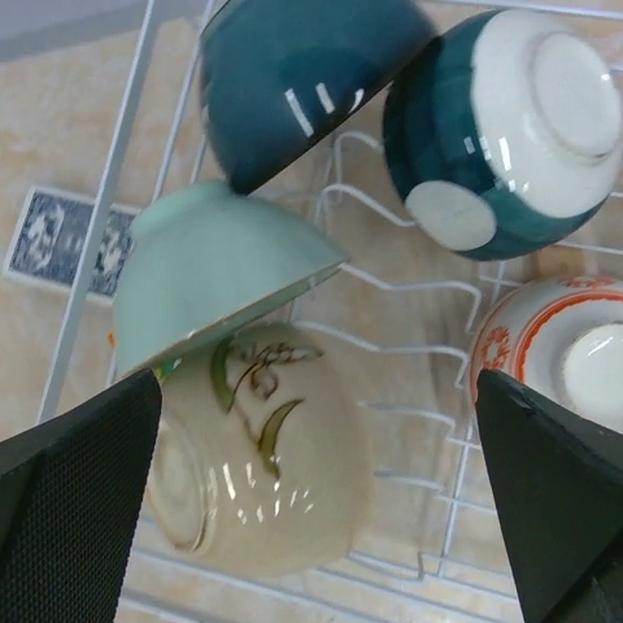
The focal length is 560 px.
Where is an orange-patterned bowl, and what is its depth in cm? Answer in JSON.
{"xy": [578, 334], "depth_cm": 24.3}
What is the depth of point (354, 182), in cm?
35.5
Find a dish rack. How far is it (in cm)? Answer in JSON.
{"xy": [417, 584], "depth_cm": 31.8}
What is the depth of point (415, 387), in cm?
33.2
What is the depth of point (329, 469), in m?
0.218
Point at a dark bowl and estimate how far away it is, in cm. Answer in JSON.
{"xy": [303, 57], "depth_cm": 23.4}
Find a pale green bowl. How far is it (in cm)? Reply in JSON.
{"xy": [230, 256], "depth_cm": 21.9}
